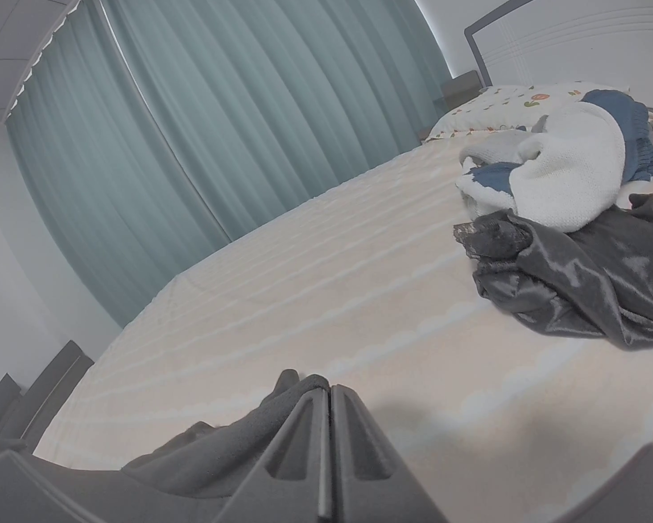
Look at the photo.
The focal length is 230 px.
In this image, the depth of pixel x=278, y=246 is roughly 0.636 metres.
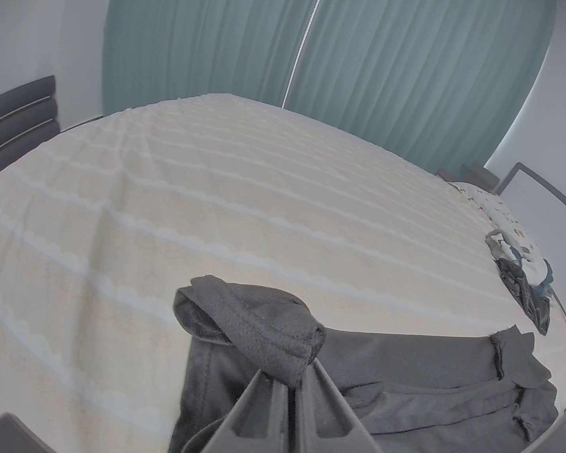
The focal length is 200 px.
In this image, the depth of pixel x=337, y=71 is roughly 1.196 metres.
